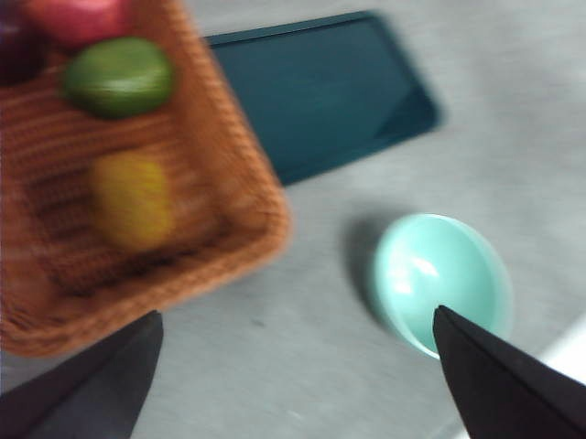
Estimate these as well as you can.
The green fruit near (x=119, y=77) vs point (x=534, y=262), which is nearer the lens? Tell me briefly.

Looks like the green fruit near (x=119, y=77).

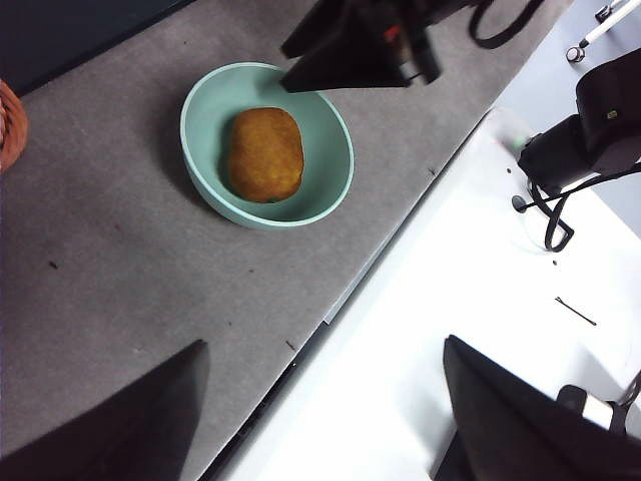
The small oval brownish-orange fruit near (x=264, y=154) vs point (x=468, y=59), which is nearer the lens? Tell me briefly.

Looks like the small oval brownish-orange fruit near (x=264, y=154).

